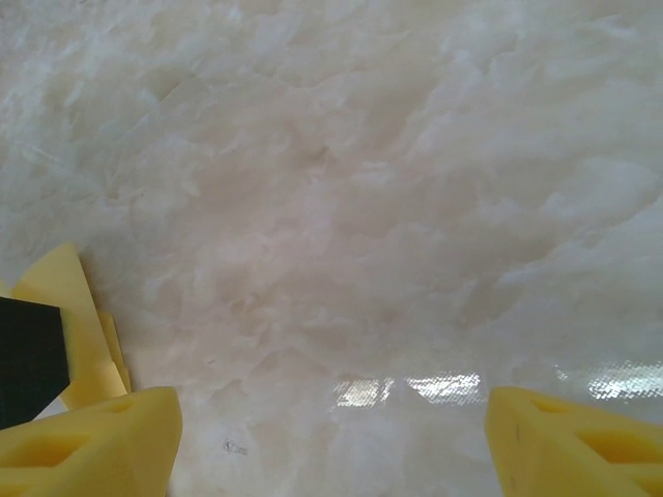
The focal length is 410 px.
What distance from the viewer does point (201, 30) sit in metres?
0.28

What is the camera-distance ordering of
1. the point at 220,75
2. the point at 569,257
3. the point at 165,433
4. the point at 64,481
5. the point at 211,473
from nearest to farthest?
the point at 64,481
the point at 165,433
the point at 569,257
the point at 211,473
the point at 220,75

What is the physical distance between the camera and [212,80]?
26.6 cm

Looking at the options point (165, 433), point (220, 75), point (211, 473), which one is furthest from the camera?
point (220, 75)

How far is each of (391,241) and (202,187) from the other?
0.12 metres

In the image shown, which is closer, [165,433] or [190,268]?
[165,433]

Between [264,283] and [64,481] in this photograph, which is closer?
[64,481]

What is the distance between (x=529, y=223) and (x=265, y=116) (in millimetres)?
156

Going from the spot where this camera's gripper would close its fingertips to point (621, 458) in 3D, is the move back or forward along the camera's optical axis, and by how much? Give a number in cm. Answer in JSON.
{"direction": "back", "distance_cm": 2.3}

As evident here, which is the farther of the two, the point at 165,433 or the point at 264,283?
the point at 264,283

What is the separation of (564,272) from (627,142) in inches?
2.39

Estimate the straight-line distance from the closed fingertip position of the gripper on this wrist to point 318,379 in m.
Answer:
0.09

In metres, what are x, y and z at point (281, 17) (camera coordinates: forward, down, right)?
(0.259, -0.151, -0.032)

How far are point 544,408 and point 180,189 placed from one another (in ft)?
0.74

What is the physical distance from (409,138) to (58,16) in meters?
0.36

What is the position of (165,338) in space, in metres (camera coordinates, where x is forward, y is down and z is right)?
(0.221, 0.046, -0.091)

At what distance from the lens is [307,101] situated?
23.1 cm

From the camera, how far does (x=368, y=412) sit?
17.2 centimetres

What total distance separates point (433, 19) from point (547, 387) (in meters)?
0.19

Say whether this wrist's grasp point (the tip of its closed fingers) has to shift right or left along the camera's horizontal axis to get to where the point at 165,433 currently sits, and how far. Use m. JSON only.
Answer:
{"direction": "left", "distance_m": 0.036}

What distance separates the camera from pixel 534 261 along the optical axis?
0.542ft

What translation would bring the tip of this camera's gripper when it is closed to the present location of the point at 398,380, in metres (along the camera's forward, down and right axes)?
(0.078, 0.018, 0.027)

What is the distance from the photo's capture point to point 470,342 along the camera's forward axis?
0.17 m

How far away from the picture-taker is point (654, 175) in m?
0.16

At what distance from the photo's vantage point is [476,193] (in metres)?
0.18

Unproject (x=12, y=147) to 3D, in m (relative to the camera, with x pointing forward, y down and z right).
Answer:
(0.328, -0.086, -0.260)

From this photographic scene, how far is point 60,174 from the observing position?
0.30 metres
